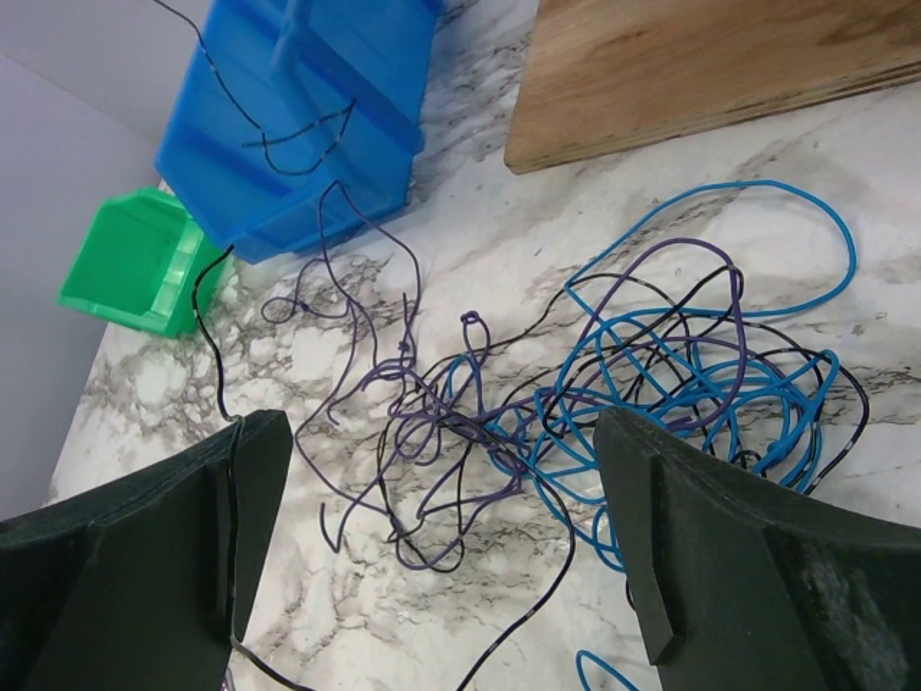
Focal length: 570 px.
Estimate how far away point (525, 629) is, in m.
0.227
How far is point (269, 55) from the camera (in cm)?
46.5
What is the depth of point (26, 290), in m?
0.682
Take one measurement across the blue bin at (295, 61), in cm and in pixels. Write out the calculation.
Real size ≈ 17.9 cm
Edges: (166, 131), (419, 131)
Size in pixels = 419 - 166 = 253 px
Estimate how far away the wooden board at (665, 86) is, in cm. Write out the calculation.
Real size ≈ 17.3 cm
Edges: (521, 86), (881, 86)
Size in pixels = 881 - 521 = 360 px
Distance from the camera = focal length * real size / size in pixels = 570 * 17.3 / 360 = 27.4 cm
